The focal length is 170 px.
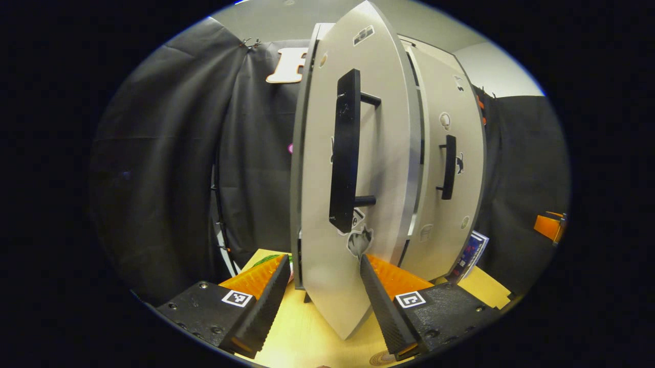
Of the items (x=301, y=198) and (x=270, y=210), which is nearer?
(x=301, y=198)

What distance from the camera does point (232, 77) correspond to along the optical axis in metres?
0.488

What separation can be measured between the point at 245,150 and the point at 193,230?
1.450 ft

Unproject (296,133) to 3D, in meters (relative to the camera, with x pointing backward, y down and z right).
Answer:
(-0.299, -0.119, -0.060)

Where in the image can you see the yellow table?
(302, 332)

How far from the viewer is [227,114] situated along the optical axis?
1.806 feet

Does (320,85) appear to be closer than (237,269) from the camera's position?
Yes

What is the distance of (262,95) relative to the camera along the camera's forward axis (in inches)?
23.47

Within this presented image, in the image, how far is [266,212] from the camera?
707 mm

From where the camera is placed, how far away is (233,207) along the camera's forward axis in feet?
2.102

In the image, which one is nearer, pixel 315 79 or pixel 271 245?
pixel 315 79

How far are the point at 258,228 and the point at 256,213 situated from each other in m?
0.093

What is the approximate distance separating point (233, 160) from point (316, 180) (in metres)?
0.535

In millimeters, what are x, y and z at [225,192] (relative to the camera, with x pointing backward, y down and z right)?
(-612, 30, -436)

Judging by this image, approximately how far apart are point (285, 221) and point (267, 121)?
50.8 centimetres

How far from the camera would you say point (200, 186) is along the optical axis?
1.573 feet

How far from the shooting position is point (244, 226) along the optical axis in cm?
69.9

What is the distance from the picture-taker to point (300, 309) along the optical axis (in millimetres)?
366
